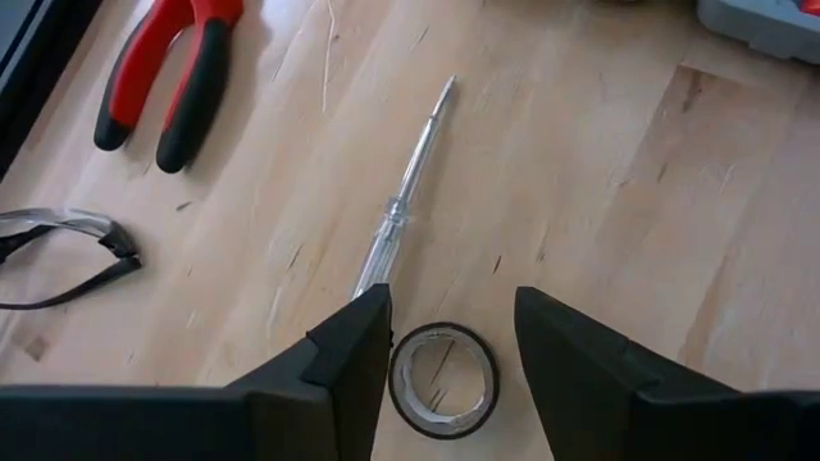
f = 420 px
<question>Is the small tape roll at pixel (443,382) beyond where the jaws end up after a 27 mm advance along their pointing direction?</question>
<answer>Yes.</answer>
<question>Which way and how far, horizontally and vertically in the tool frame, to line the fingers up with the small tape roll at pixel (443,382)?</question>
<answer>2 mm to the right / 60 mm down.</answer>
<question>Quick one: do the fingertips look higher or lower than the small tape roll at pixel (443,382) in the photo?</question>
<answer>Higher.</answer>
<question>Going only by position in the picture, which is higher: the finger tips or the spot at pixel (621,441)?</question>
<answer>The finger tips.</answer>
